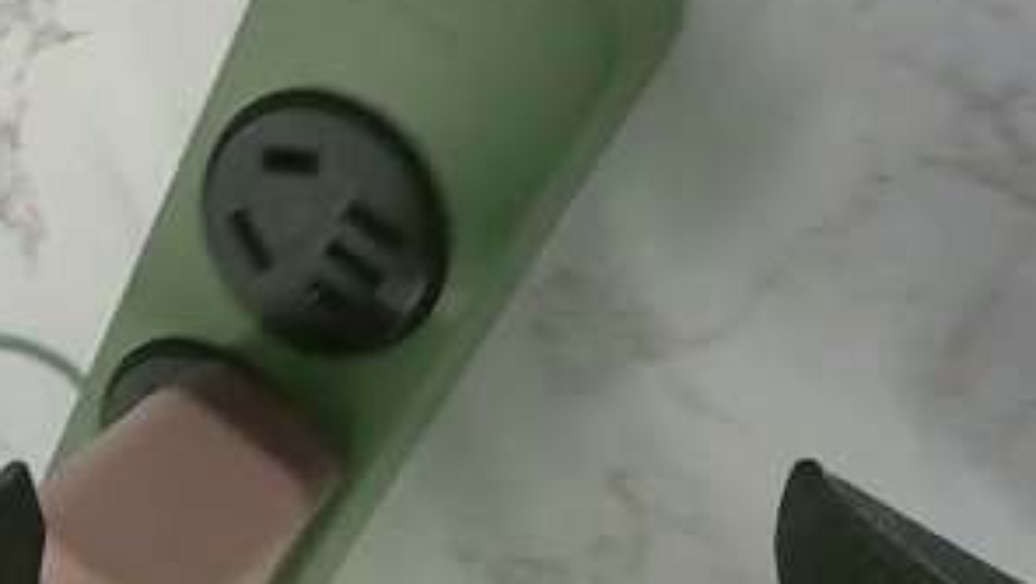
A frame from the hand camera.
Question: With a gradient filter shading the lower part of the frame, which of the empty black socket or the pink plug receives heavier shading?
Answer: the pink plug

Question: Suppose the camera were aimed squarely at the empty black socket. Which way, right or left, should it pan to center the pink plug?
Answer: left

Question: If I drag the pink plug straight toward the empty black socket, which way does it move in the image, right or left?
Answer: right

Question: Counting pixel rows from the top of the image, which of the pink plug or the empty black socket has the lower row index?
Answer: the empty black socket

